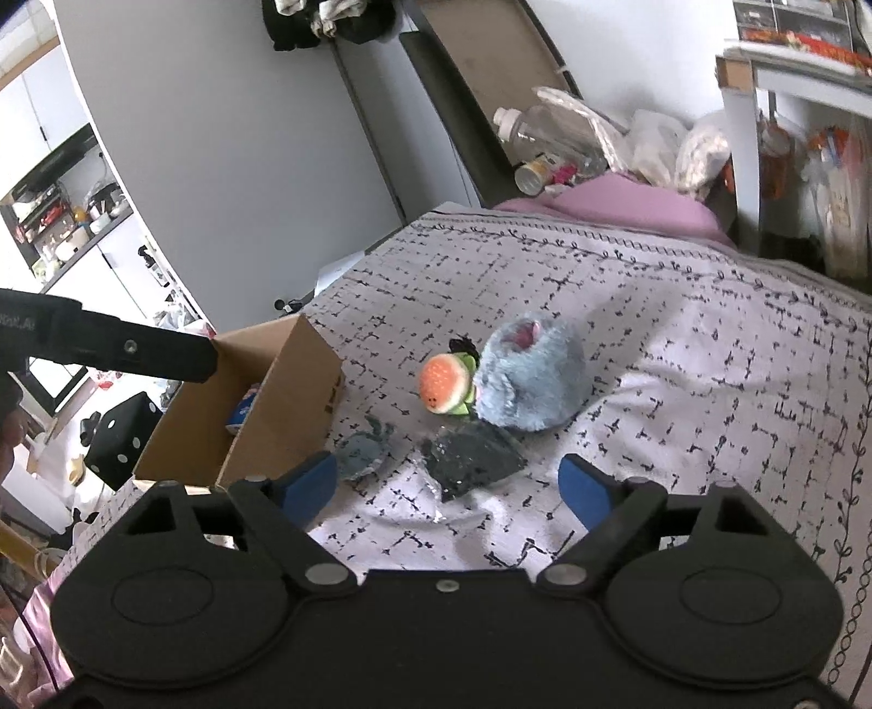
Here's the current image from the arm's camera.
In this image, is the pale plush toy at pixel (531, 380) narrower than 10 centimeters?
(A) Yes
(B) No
A
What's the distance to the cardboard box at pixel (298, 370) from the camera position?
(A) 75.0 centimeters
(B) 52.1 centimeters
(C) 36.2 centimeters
C
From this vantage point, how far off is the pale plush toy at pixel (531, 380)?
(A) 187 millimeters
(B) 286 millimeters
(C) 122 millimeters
B
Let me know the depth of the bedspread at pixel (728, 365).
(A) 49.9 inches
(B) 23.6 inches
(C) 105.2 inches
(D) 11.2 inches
D
